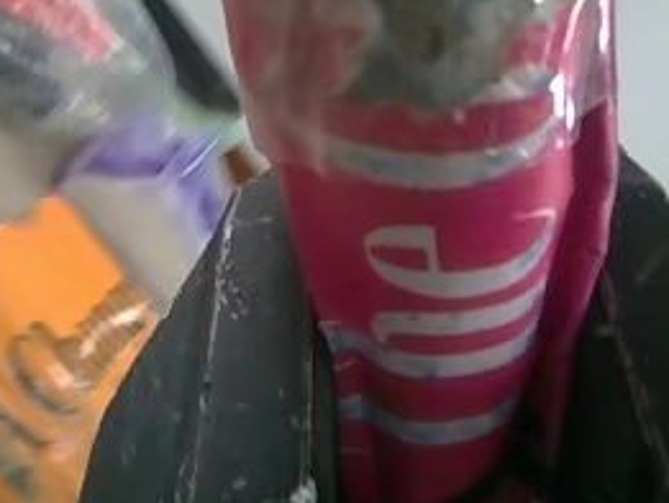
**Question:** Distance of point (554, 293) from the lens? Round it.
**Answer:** Maybe 6 cm.

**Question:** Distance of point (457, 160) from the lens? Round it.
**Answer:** Maybe 6 cm.

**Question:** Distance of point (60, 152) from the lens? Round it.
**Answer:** Maybe 48 cm.

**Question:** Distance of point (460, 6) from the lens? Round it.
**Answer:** Maybe 5 cm.

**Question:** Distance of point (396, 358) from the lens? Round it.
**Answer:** Maybe 6 cm.

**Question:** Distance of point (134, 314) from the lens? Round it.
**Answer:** Maybe 37 cm.

